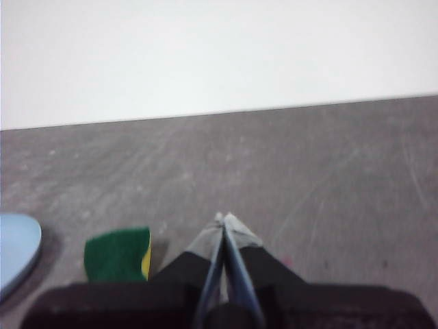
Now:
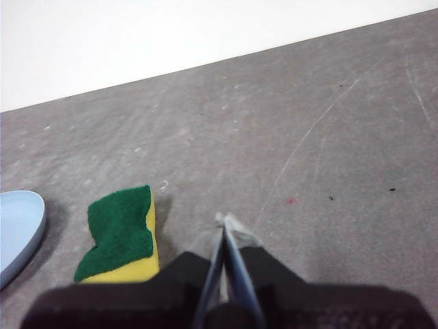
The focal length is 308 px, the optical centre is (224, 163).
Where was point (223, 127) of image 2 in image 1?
[226, 178]
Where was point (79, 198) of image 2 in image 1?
[75, 230]
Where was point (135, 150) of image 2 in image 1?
[137, 188]
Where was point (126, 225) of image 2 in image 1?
[123, 266]
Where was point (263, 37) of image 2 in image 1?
[271, 97]
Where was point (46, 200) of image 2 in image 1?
[43, 228]
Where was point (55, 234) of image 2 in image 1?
[46, 264]
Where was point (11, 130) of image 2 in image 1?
[15, 150]
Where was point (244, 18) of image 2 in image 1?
[256, 78]
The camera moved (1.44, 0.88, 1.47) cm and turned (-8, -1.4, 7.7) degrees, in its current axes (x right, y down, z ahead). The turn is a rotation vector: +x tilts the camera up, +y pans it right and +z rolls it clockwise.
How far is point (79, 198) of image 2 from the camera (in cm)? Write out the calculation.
Same point in image 1: (75, 230)
Lens distortion: small
With the camera's turn undone = (75, 230) rotated by (8, 1.4, -7.7) degrees = (95, 204)
Parallax in x = 95 - 79 = 16 px
Pixels from centre = 95 - 224 = -129 px
Depth = (focal length × move right - pixels from centre × move ahead) / parallax = (308 × 1.44 - (-129) × 1.47) / 16 = (443.52 - (-189.63)) / 16 = 633.15 / 16 = 39.6 cm
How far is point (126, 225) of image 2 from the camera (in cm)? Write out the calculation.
Same point in image 1: (123, 266)
Lens distortion: small
With the camera's turn undone = (123, 266) rotated by (8, 1.4, -7.7) degrees = (146, 231)
Parallax in x = 146 - 126 = 20 px
Pixels from centre = 146 - 224 = -78 px
Depth = (focal length × move right - pixels from centre × move ahead) / parallax = (308 × 1.44 - (-78) × 1.47) / 20 = (443.52 - (-114.66)) / 20 = 558.18 / 20 = 27.9 cm
